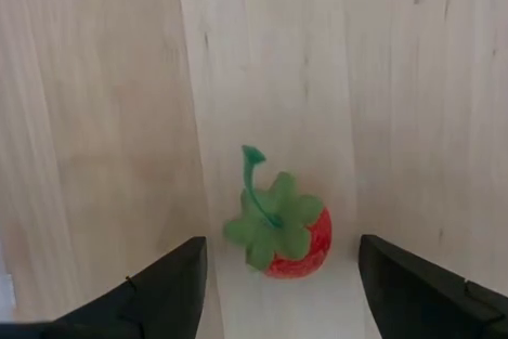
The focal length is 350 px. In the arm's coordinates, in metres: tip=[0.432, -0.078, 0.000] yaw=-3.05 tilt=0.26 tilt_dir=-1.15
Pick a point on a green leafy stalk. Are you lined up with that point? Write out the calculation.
Green leafy stalk: at (286, 242)
Spot straight below the gripper: (282, 247)
Error right in the picture ≈ 0.001 m
Error up in the picture ≈ 0.002 m
Picture right, in the arm's axes = (cos(yaw), sin(yaw)) = (cos(-3.05), sin(-3.05)) = (-0.996, -0.091)
Picture up, in the arm's axes = (-sin(yaw), cos(yaw)) = (0.091, -0.996)
Move = error right * picture right + error up * picture up = 0.001 * (-0.996, -0.091) + 0.002 * (0.091, -0.996) = (-0.001, -0.002) m
Target = tip + move = (0.432, -0.078) + (-0.001, -0.002) = (0.431, -0.080) m
Distance to move = sqrt((-0.001)^2 + (-0.002)^2) = 0.002 m
Lined up (within 0.02 m)? 0.002 < 0.02, so yes
